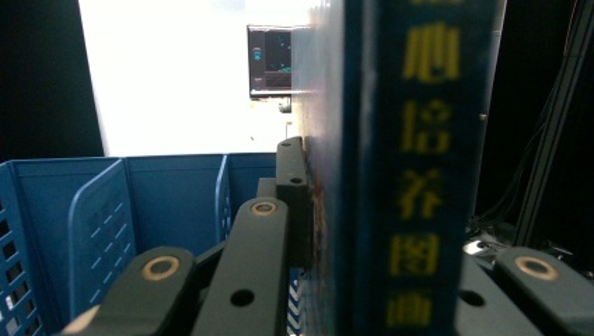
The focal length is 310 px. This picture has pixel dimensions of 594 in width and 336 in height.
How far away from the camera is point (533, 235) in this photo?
1303 mm

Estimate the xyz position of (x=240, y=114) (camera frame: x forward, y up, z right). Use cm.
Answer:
(162.3, 28.8, -30.1)

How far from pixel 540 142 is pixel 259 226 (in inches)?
61.10

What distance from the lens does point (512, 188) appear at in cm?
144.0

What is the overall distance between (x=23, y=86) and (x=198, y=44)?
28.90 inches

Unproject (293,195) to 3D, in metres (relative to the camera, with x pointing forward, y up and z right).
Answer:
(0.092, -0.008, -0.001)

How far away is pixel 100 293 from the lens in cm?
20.0

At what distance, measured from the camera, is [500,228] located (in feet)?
4.999

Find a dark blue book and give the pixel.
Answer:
[413,168]

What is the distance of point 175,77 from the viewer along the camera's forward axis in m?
1.459

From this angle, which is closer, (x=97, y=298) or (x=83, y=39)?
(x=97, y=298)

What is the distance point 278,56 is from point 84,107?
0.951 meters

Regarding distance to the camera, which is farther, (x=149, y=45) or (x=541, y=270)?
(x=149, y=45)

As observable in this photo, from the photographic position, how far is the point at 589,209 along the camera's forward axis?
118.4cm

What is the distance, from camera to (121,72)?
1358 millimetres

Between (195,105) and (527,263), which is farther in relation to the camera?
(195,105)

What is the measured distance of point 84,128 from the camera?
1.008m

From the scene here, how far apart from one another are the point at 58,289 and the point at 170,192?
14.0cm
